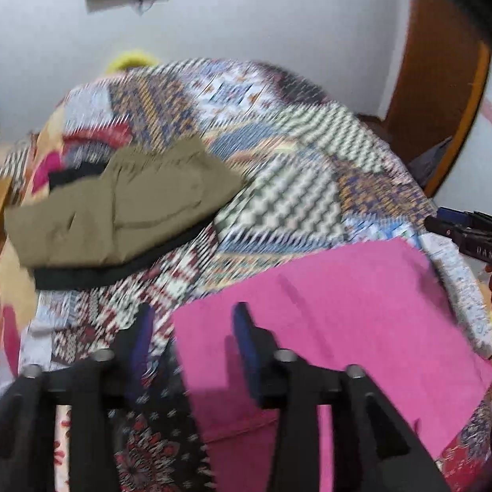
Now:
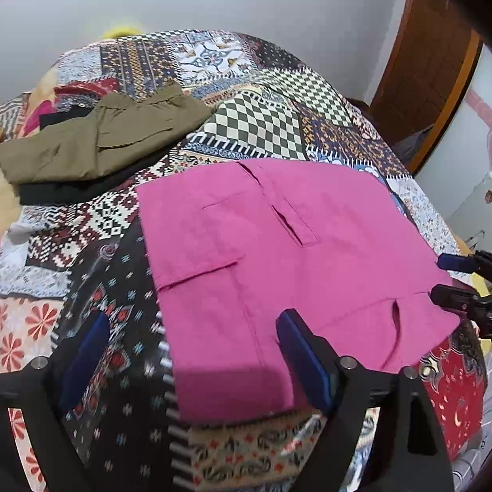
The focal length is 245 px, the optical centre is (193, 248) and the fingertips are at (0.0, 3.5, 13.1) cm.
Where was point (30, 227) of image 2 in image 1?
[51, 327]
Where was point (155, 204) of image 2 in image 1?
[194, 337]
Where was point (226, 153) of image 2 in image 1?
[263, 248]
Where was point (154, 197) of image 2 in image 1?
[193, 328]
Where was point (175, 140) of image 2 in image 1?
[205, 219]
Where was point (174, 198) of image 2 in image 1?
[215, 331]
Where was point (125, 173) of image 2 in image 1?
[149, 257]
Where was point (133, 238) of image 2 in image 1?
[170, 367]
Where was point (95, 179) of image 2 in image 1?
[116, 265]
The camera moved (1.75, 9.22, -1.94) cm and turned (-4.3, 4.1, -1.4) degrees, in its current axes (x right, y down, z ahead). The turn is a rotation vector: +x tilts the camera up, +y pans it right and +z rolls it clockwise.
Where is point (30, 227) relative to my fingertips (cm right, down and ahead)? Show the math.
In image 1: (51, 327)
Lens distortion: too large to triangulate
Depth by eye ≈ 24.8 cm
Right of the camera ≈ -19.9 cm
Down from the camera ≈ -2.5 cm
From the fingertips = (right, down, depth) − fingertips = (-19.9, -2.5, 24.8) − (0.0, 3.5, 13.1) = (-19.9, -6.0, 11.7) cm
Would the fingertips close on that exact spot? no
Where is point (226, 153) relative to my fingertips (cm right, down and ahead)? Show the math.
In image 1: (263, 248)
Lens distortion: too large to triangulate
Depth by eye ≈ 26.8 cm
Right of the camera ≈ 3.8 cm
Down from the camera ≈ -11.0 cm
From the fingertips = (right, down, depth) − fingertips = (3.8, -11.0, 26.8) − (0.0, 3.5, 13.1) = (3.8, -14.5, 13.7) cm
Would the fingertips close on that exact spot? no
